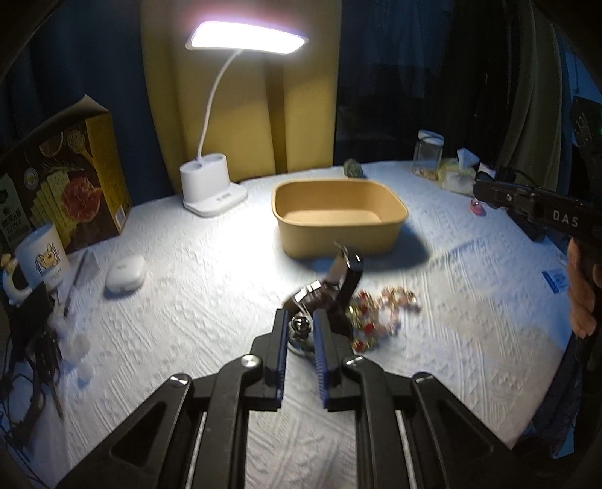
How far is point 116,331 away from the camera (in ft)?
0.61

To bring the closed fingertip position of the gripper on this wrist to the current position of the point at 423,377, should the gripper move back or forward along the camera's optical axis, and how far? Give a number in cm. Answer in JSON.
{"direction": "back", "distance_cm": 7.2}

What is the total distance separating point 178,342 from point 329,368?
0.586ft

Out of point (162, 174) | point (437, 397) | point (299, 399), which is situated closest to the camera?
point (437, 397)

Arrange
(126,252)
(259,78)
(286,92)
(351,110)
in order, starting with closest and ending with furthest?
1. (126,252)
2. (259,78)
3. (286,92)
4. (351,110)

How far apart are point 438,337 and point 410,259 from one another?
11.6 cm

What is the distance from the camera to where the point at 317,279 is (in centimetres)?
25.7

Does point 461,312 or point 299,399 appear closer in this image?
point 299,399

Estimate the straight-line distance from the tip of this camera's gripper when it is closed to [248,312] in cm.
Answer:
10.6

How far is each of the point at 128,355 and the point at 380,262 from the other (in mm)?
306

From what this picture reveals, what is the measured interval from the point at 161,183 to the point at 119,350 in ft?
1.25

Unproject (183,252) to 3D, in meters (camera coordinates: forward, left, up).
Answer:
(0.286, 0.155, 0.006)

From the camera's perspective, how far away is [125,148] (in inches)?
12.88

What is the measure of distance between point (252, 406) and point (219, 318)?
0.548 ft

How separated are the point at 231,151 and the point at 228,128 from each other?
50mm

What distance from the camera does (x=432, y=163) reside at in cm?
45.8

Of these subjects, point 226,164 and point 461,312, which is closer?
point 461,312

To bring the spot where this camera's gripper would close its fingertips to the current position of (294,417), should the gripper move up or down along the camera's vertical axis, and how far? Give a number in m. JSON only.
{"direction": "down", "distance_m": 0.089}

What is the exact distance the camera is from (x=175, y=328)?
0.659 feet

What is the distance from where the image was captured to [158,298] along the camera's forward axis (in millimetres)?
227

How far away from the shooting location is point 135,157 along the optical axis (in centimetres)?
35.4

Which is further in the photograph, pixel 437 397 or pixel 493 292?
pixel 493 292

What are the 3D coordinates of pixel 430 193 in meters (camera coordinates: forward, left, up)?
(0.425, -0.285, 0.136)

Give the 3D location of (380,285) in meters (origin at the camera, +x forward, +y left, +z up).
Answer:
(0.248, -0.094, -0.032)

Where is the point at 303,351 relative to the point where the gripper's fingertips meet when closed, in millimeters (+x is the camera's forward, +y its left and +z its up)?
(59, -5, -47)

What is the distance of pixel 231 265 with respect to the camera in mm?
270

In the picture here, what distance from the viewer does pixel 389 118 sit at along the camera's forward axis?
599 millimetres
